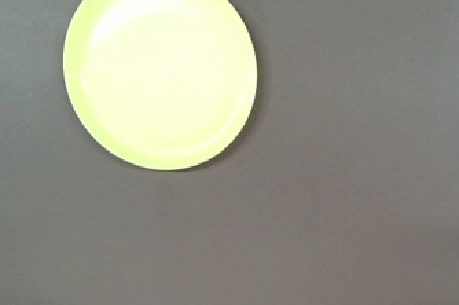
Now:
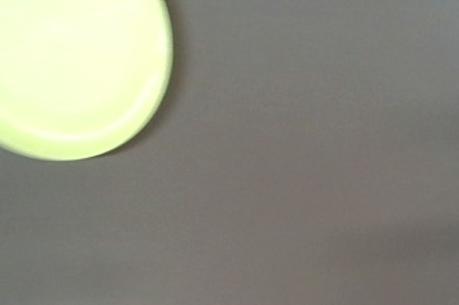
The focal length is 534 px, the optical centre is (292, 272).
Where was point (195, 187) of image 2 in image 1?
[251, 202]
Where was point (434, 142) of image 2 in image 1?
[449, 180]
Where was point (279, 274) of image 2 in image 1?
[312, 283]
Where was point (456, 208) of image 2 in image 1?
out of view
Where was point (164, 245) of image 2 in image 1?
[218, 249]
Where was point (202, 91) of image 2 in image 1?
[267, 124]
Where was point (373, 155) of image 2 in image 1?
[399, 187]
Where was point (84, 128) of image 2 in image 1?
[168, 145]
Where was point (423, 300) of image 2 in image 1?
out of view
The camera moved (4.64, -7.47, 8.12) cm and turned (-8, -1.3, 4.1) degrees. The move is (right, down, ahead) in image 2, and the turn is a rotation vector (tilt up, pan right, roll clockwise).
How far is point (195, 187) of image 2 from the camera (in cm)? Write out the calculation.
In image 1: (251, 202)
Lens distortion: small
With the camera's turn undone = (251, 202) rotated by (8, 1.3, -4.1) degrees = (254, 127)
Parallax in y = 127 - 187 = -60 px
Pixels from centre = 127 - 272 = -145 px
Depth = (focal length * move down - pixels from centre * move ahead) / parallax = (534 * (-7.47) - (-145) * 8.12) / (-60) = (-3988.98 - (-1177.4)) / (-60) = -2811.58 / (-60) = 46.9 cm
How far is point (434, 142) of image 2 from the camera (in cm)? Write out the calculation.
In image 1: (449, 180)
Lens distortion: small
With the camera's turn undone = (449, 180) rotated by (8, 1.3, -4.1) degrees = (458, 88)
Parallax in y = 88 - 142 = -54 px
Pixels from centre = 88 - 272 = -184 px
Depth = (focal length * move down - pixels from centre * move ahead) / parallax = (534 * (-7.47) - (-184) * 8.12) / (-54) = (-3988.98 - (-1494.08)) / (-54) = -2494.9 / (-54) = 46.2 cm
